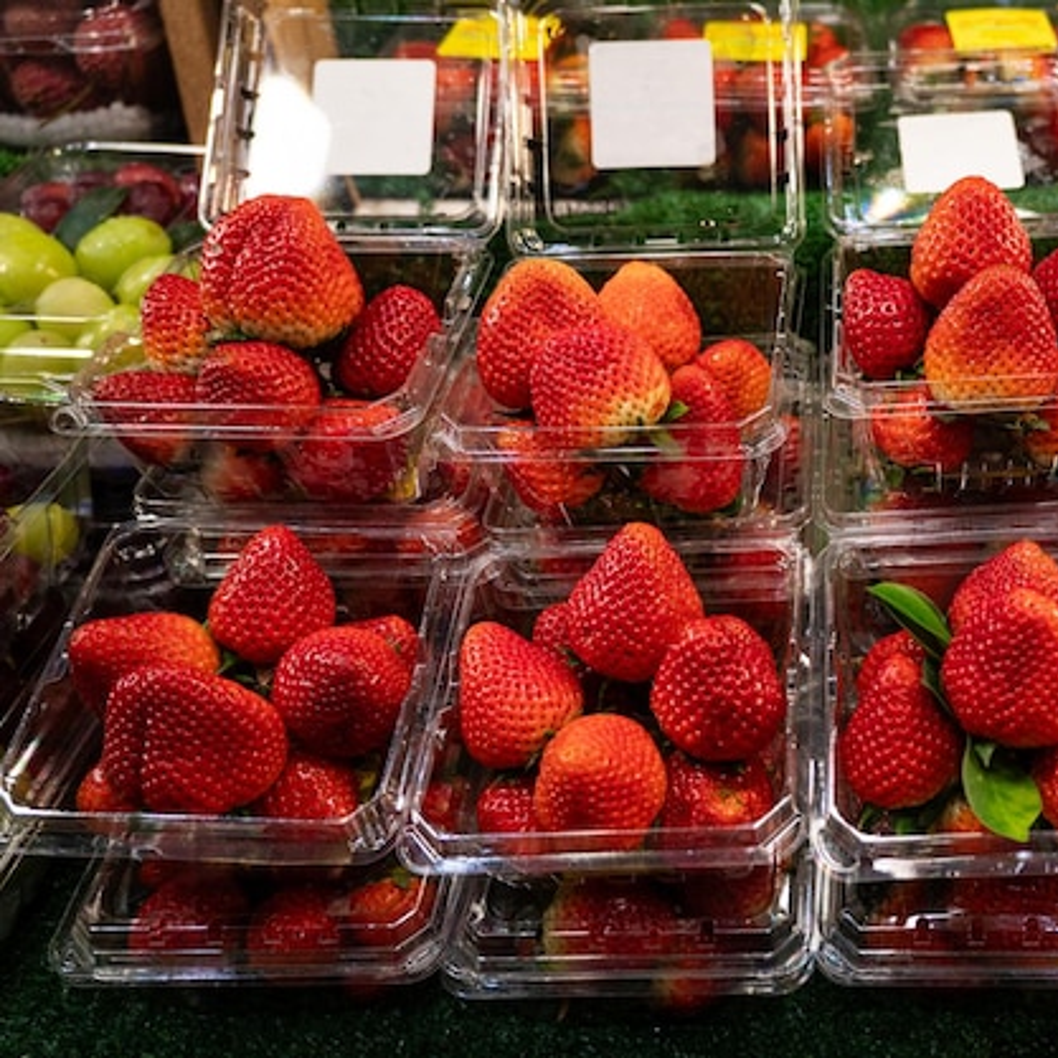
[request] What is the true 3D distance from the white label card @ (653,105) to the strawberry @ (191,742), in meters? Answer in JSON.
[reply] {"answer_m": 0.341}
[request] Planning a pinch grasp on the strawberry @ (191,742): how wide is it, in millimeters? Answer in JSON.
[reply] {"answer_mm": 42}
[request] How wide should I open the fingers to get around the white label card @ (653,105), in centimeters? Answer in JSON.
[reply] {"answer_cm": 5.1}
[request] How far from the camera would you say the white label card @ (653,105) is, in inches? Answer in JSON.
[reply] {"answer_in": 31.3}
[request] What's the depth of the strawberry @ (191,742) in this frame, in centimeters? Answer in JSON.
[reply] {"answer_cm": 58.3}
